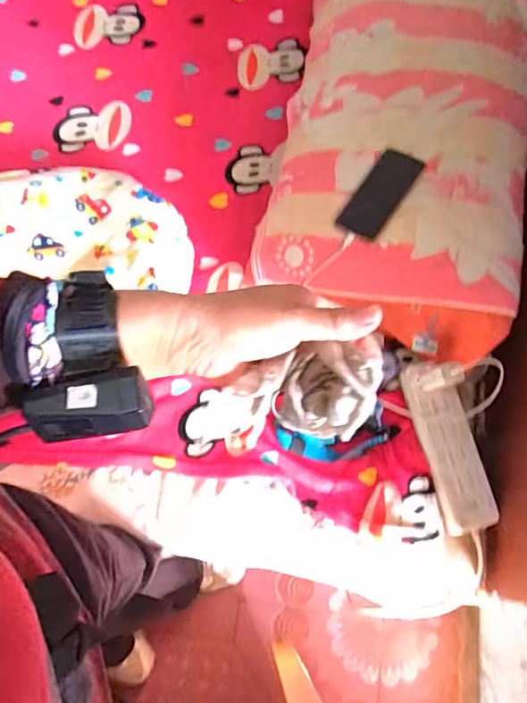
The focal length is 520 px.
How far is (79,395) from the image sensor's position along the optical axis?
0.950 feet

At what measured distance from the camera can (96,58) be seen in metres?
1.140

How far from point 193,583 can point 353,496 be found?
39.1 cm

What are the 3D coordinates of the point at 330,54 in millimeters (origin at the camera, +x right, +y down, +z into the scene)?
(129, -573, 1020)

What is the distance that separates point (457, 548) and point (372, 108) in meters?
0.731

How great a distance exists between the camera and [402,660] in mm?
1046

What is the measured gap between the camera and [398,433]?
81.8cm

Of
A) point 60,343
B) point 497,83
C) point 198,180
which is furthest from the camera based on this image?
point 198,180

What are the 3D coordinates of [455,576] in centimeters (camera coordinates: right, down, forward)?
(30.0, 35.2, 79.0)

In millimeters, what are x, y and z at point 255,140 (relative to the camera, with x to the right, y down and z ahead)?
(-17, -422, 1054)

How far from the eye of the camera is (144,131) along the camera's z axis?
3.537 ft

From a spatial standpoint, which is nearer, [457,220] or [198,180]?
[457,220]

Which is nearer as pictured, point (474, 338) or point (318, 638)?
point (474, 338)

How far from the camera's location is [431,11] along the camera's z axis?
3.282 ft

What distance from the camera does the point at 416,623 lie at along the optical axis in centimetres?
107.0

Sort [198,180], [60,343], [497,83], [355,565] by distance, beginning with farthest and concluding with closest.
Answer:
1. [198,180]
2. [497,83]
3. [355,565]
4. [60,343]

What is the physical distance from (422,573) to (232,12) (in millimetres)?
1219

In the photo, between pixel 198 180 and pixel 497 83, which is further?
pixel 198 180

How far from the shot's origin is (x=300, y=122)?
945 mm

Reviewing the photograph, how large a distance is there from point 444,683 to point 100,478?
80.1cm

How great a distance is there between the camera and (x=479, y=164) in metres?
0.846

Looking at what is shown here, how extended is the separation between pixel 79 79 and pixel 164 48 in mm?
193

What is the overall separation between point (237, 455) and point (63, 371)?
551 millimetres
